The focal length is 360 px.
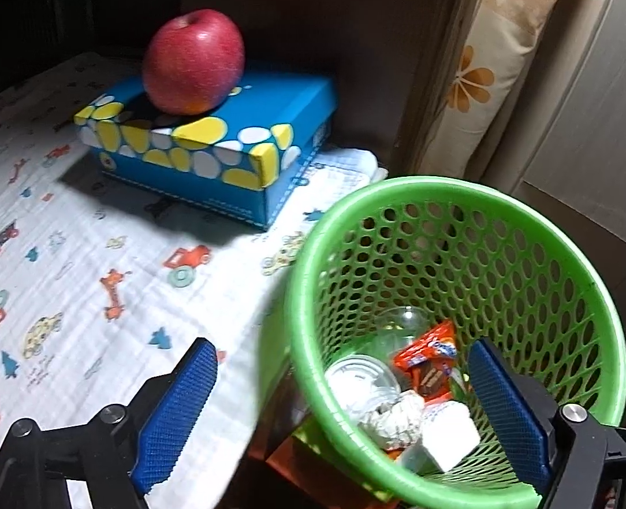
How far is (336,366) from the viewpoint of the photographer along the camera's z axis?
37.9 cm

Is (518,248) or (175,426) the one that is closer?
(175,426)

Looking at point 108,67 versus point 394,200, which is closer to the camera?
point 394,200

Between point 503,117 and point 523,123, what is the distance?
0.111m

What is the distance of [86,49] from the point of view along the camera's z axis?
23.06 inches

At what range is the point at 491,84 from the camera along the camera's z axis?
0.513 meters

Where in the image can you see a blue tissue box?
(226, 154)

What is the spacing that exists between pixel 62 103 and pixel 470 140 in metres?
0.755

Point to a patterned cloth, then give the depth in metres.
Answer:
[52, 270], 0.265 metres

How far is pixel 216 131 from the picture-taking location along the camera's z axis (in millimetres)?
251

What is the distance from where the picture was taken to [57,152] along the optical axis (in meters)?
0.369

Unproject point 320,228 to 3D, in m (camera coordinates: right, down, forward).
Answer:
(0.005, -0.017, 0.239)

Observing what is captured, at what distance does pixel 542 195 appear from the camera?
530 mm

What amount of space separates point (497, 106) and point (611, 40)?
269 mm

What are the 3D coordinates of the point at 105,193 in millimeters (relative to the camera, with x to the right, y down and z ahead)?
(-221, -63, 328)

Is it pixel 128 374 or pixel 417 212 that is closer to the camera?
pixel 128 374

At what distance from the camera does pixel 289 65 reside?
0.332m

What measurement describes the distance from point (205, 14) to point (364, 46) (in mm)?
153

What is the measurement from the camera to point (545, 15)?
1.262 feet
